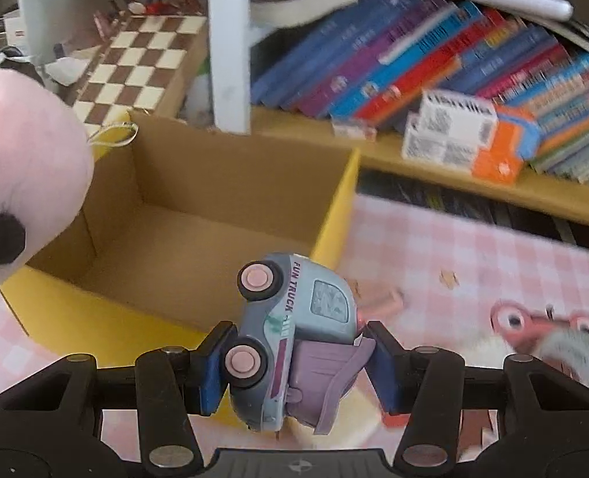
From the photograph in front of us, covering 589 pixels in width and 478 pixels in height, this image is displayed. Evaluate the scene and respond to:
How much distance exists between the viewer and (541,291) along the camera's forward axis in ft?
1.33

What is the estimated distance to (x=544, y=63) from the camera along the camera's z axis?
418mm

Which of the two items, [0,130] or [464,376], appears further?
[0,130]

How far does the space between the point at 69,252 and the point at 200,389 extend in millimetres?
329

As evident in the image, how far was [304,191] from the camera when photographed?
0.40m

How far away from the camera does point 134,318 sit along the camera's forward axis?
0.23m

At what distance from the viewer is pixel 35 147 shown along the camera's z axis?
122mm

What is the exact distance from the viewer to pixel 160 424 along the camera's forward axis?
0.217 feet

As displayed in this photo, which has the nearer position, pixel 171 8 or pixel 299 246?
pixel 299 246

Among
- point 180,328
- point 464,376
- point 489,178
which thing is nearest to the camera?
point 464,376

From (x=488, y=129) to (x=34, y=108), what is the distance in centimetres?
45.4

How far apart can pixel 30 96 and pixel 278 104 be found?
1.547 ft

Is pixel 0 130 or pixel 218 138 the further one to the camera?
pixel 218 138

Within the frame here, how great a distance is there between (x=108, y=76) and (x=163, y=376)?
51.3 centimetres

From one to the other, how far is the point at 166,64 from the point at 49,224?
1.335 feet

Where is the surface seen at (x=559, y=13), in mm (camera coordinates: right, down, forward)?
(250, -212, 309)

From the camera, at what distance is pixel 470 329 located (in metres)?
0.37

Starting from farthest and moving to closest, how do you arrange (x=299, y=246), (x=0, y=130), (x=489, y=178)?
(x=489, y=178)
(x=299, y=246)
(x=0, y=130)

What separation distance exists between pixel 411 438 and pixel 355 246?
387 mm

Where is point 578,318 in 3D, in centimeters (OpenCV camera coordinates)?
(29.8, 8.6, 37.7)

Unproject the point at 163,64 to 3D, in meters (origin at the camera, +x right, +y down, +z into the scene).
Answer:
(-0.162, -0.214, 0.482)

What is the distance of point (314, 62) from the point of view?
0.52m

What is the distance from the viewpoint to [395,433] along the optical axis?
29.4 cm
